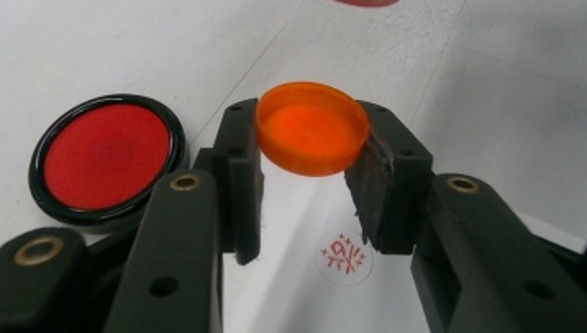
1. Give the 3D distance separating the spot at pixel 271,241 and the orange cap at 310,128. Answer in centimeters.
Roughly 8.1 cm
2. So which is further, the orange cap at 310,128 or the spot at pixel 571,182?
The spot at pixel 571,182
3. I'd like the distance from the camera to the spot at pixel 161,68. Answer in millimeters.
Roughly 200 mm
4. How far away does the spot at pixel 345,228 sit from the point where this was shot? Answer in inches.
Roughly 6.0 in
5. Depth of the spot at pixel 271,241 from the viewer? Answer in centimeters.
Roughly 15.0 cm
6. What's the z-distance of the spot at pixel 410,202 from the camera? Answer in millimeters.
Roughly 75 mm
